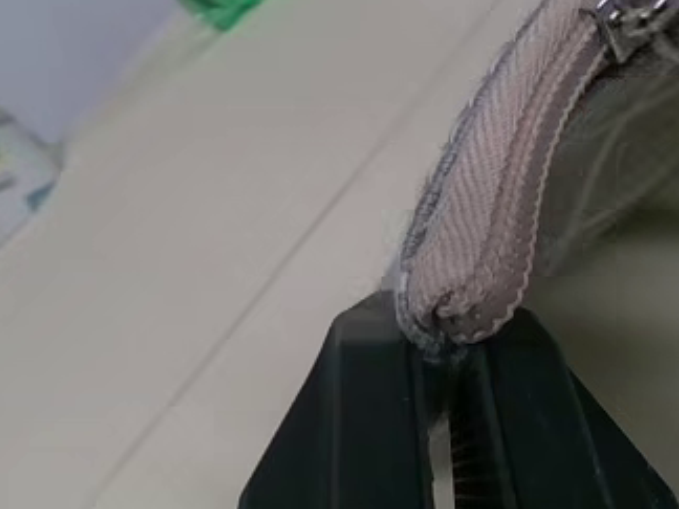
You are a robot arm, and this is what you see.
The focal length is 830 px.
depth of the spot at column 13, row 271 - 45.8 cm
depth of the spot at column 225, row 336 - 26.6 cm
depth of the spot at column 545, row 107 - 7.8 cm
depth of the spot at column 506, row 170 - 7.8 cm
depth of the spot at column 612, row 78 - 8.5 cm
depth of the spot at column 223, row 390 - 24.7 cm
